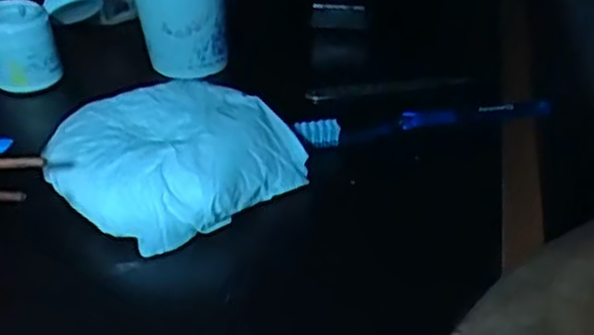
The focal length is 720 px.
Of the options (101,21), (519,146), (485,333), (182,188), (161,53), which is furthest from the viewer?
(101,21)

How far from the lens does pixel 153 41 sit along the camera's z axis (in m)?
0.541

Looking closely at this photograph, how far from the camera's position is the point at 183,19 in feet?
1.715

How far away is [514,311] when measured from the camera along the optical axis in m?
0.259

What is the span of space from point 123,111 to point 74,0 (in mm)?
140

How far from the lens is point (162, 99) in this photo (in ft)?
1.487

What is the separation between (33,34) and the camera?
0.521 meters

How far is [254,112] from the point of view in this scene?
436mm

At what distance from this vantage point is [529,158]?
0.486 m

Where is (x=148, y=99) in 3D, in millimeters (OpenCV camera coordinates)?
(-86, -39, 456)

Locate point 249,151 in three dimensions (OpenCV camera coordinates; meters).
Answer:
(-0.025, -0.008, 0.415)

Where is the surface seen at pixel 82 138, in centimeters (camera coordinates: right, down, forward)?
(-11.6, -1.5, 42.7)

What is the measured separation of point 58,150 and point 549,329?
28.7 centimetres

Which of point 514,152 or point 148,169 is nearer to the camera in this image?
point 148,169

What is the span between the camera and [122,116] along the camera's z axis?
1.459ft

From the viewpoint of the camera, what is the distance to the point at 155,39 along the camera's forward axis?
537 millimetres

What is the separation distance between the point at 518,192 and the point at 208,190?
0.737ft

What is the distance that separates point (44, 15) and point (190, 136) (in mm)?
175

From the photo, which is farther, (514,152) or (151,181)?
(514,152)

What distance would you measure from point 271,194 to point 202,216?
48 millimetres

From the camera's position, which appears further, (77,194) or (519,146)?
(519,146)

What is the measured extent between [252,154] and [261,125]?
0.92 inches

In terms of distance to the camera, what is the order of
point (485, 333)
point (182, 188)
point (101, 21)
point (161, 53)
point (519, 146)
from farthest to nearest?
point (101, 21)
point (161, 53)
point (519, 146)
point (182, 188)
point (485, 333)
